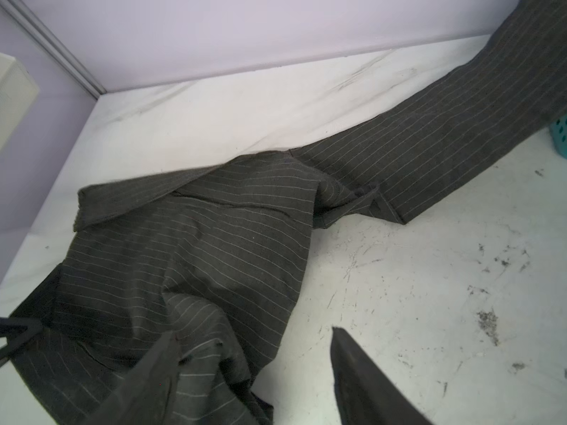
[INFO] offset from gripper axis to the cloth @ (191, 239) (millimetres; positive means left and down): (90, 121)
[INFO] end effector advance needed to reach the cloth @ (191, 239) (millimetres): 248
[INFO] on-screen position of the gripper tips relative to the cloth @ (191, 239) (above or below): below
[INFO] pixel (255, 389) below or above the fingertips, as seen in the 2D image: below
